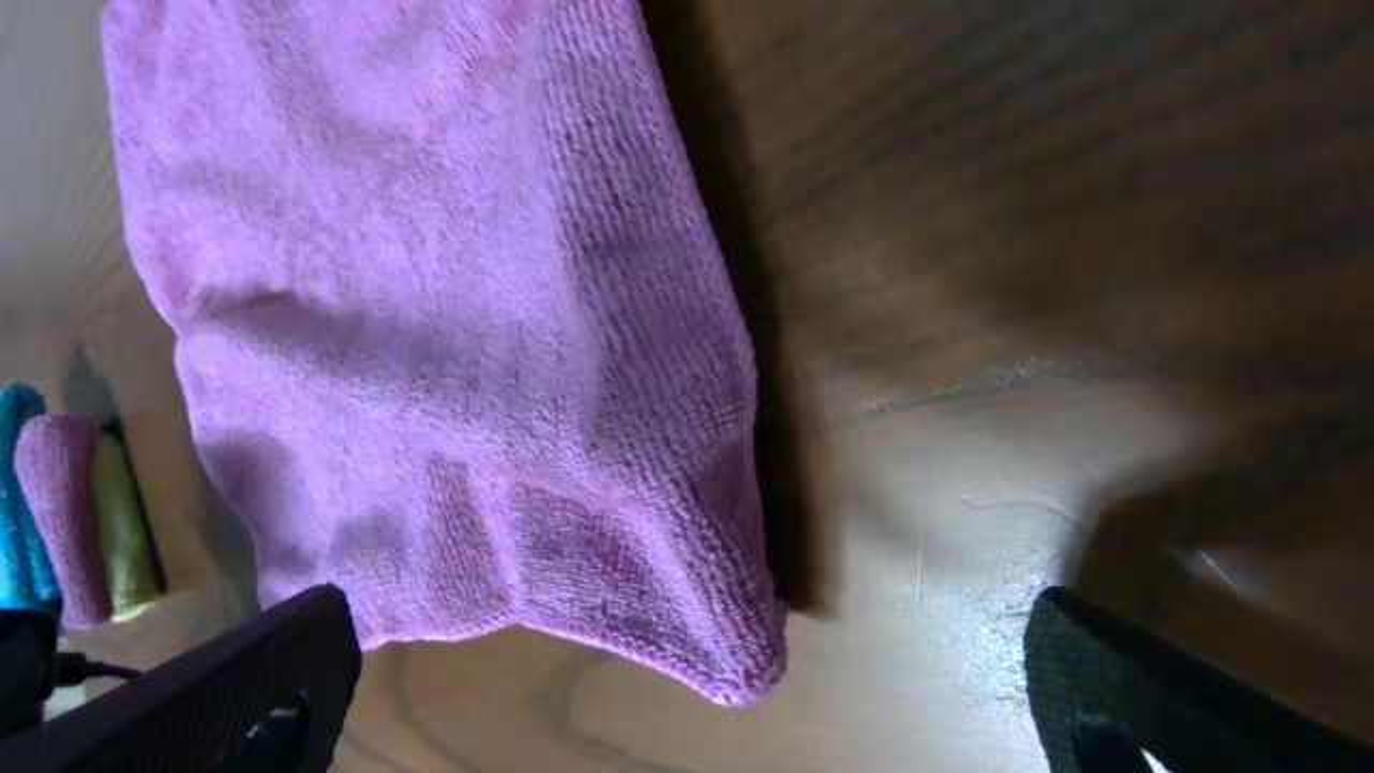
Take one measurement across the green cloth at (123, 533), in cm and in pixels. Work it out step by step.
Real size ≈ 11.7 cm
Edge pixels: (107, 433), (137, 616)
Size in pixels = √((137 − 107)² + (616 − 433)²) = 185 px
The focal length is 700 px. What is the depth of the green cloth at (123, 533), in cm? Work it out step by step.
Depth = focal length × real size / size in pixels = 700 × 11.7 / 185 = 44.3 cm
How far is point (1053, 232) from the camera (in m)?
0.092
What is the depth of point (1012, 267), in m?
0.096
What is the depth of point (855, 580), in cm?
12.2
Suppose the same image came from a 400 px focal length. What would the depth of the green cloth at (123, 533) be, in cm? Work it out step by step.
Depth = focal length × real size / size in pixels = 400 × 11.7 / 185 = 25.3 cm
